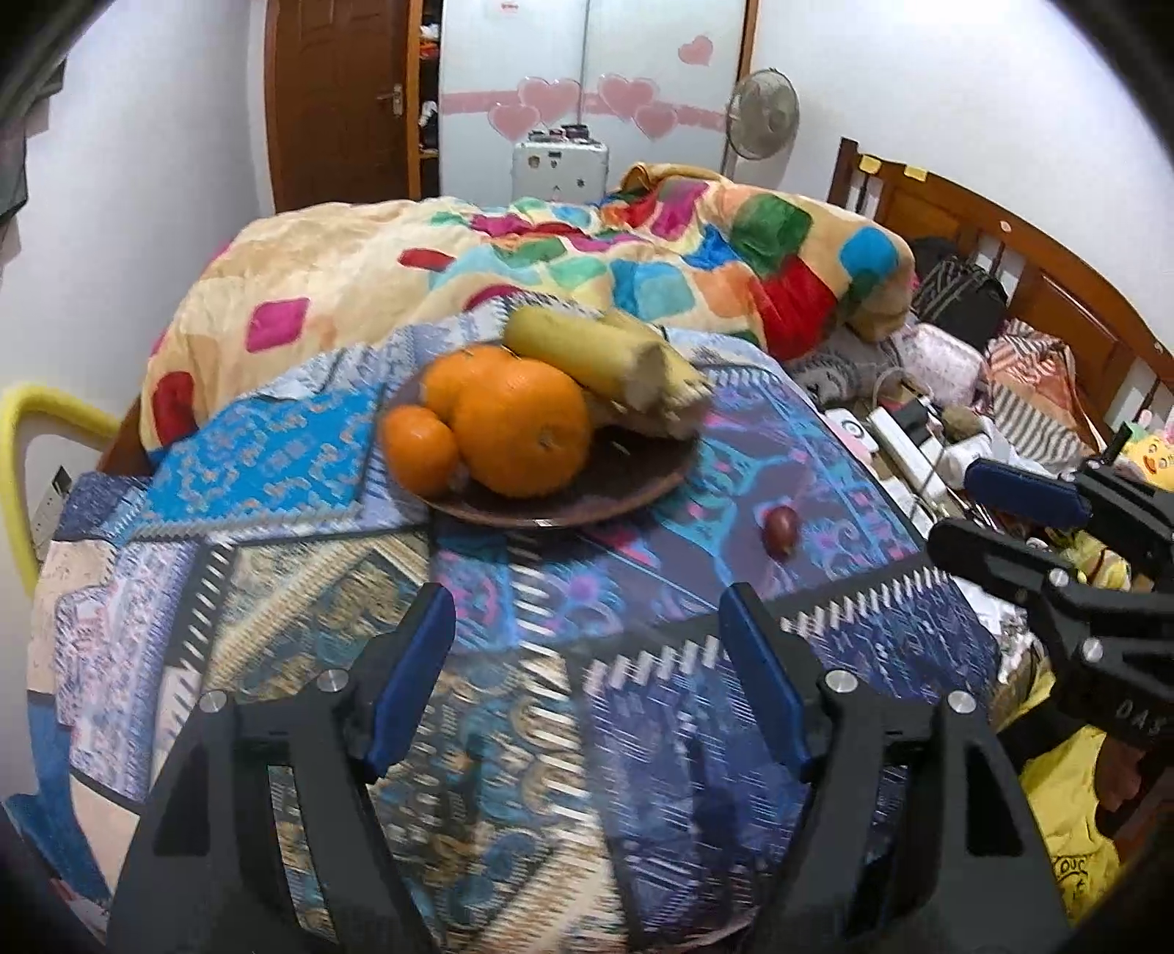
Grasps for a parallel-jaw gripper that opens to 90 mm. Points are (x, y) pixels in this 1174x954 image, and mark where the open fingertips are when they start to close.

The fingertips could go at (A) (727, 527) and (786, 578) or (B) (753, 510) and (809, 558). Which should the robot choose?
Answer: B

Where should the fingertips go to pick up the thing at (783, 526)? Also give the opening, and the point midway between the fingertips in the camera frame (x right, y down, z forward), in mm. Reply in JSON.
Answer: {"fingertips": [[747, 540], [810, 531]], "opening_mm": 41, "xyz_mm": [102, 33, 223]}

